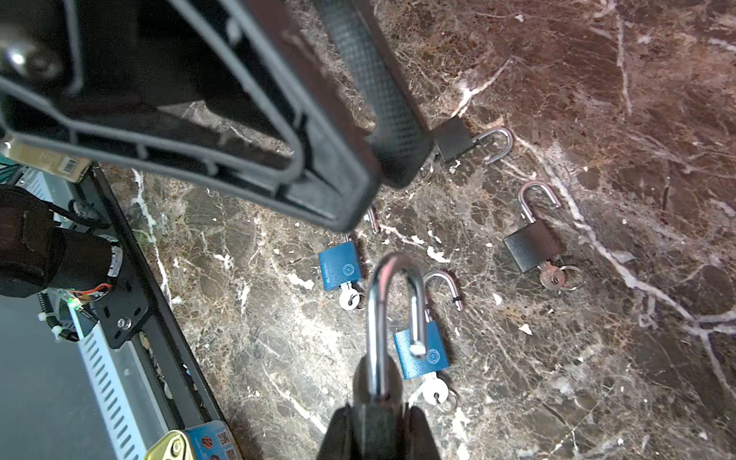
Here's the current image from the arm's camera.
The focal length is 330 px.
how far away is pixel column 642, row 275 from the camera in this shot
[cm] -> Roughly 22.9 centimeters from the viewpoint.
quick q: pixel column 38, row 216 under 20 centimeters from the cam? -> No
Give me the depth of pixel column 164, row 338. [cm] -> Looks like 36.8 centimeters.
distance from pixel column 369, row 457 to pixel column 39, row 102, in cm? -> Somewhere around 9.6 centimeters.
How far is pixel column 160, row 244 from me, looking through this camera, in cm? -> Pixel column 160, row 244 sits about 40.8 centimeters away.
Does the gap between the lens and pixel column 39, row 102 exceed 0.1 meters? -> No
